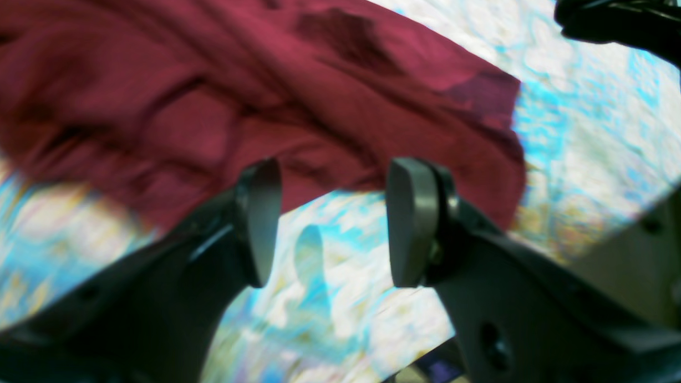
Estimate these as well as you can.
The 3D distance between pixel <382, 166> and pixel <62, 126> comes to 23.0 cm.
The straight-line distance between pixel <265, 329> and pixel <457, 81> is 29.0 cm.
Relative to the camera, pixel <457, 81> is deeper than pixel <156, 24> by 8.4 cm.
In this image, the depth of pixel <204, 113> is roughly 22.8 cm.
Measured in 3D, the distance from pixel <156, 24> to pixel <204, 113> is 7.2 cm.
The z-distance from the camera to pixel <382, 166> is 26.3 cm.
